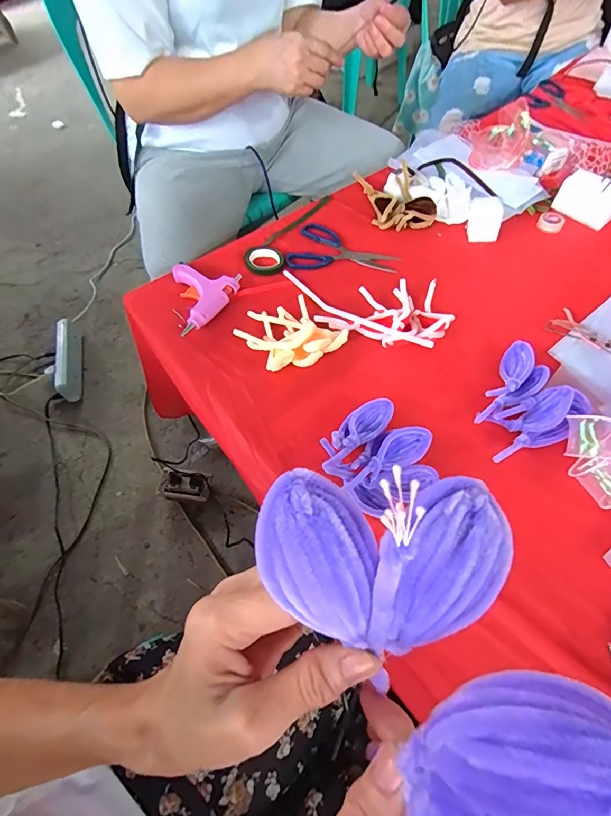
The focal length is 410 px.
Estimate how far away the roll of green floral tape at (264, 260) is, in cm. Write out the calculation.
Opposite edges: (244, 260), (284, 260)
Actual size ≈ 6.5 cm
Apparent size = 284 - 244 = 40 px
Depth = focal length · actual size / apparent size = 410 · 6.5 / 40 = 66.6 cm
